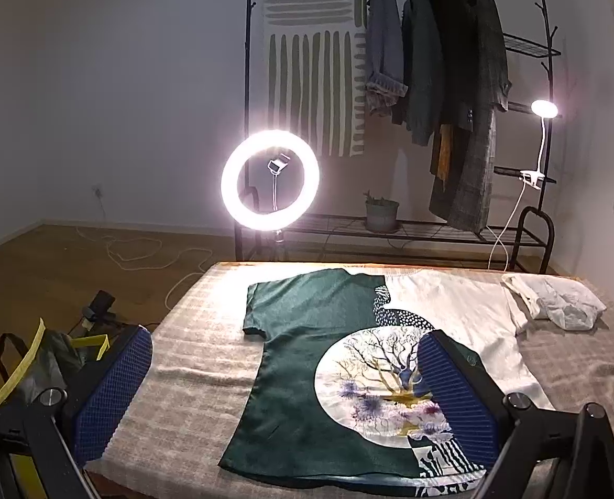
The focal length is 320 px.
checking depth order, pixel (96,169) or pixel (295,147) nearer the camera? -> pixel (295,147)
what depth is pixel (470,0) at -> 0.89 m
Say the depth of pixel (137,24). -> 1.45 m
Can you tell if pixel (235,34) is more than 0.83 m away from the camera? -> yes
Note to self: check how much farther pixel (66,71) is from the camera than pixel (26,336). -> 0.69 m
